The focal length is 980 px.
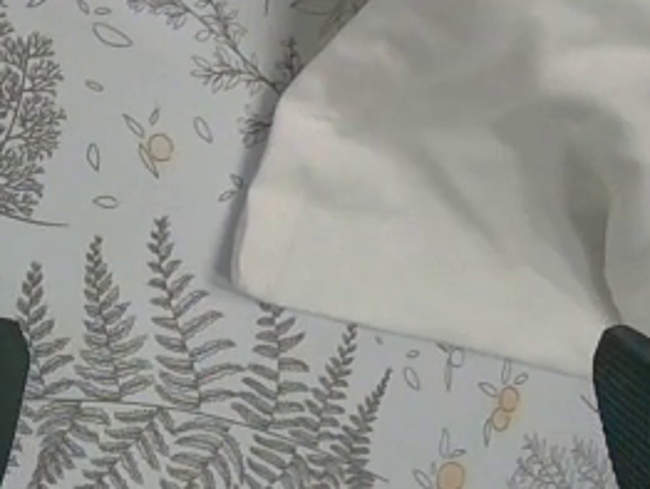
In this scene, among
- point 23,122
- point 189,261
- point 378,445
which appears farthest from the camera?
point 378,445

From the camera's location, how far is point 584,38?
0.878 feet

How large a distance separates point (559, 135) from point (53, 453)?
17.2 centimetres

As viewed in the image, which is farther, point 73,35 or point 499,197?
point 499,197

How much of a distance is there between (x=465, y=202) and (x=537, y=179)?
0.028 meters

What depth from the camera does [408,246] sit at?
31.8cm

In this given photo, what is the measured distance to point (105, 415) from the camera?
0.259 metres

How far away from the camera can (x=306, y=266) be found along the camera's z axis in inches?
11.55

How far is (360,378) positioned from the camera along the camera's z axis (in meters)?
0.310

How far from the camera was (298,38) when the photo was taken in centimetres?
28.8

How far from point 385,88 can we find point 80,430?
0.129 meters

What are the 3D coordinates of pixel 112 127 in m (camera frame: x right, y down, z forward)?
(-0.056, -0.031, 0.254)

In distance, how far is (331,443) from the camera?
30.4 centimetres

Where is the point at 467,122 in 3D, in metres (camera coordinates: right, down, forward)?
(0.045, -0.038, 0.305)

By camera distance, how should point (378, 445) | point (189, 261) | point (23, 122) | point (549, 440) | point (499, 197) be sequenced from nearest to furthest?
point (23, 122) → point (189, 261) → point (378, 445) → point (499, 197) → point (549, 440)

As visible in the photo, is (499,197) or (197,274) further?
(499,197)

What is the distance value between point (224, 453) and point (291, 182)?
0.265 ft

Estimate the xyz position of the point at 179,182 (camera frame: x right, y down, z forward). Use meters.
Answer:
(-0.040, -0.017, 0.267)

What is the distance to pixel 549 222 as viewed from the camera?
35.4cm

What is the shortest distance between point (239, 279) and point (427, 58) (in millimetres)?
82

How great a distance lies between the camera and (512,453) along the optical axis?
1.158 feet

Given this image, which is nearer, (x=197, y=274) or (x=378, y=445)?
(x=197, y=274)

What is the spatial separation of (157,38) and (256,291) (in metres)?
0.077
